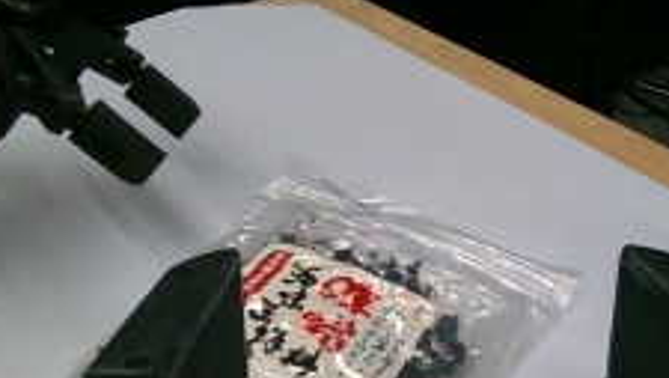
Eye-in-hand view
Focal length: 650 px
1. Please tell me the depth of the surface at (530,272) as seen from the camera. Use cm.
35.3 centimetres
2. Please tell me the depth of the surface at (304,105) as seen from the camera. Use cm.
51.0 centimetres
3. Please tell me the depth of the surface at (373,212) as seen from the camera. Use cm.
39.4 centimetres
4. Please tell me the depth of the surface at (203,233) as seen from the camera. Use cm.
39.3 centimetres
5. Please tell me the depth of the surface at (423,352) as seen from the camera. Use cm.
29.6 centimetres
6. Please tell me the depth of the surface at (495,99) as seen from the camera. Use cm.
51.5 centimetres
